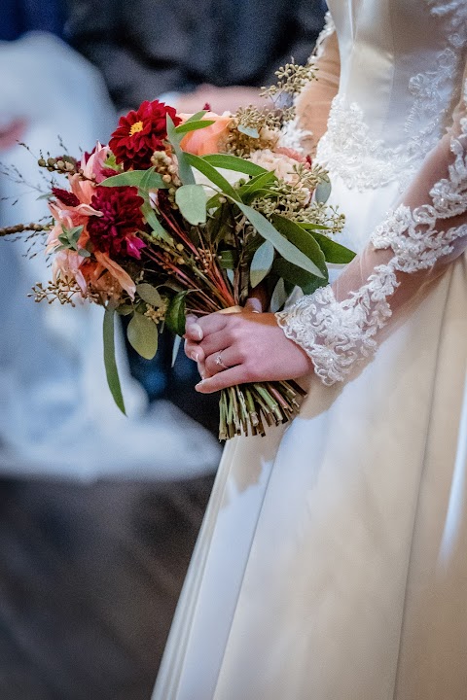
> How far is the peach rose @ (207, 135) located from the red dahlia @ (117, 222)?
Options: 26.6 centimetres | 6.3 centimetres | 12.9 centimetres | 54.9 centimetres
12.9 centimetres
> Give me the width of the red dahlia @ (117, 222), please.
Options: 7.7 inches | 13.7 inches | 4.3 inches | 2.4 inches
2.4 inches
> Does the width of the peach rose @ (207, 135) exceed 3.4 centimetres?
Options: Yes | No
Yes
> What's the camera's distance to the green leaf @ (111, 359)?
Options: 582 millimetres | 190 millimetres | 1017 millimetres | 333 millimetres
1017 millimetres
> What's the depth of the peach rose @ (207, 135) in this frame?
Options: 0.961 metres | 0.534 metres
0.961 metres
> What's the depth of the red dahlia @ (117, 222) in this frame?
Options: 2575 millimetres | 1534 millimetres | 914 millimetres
914 millimetres
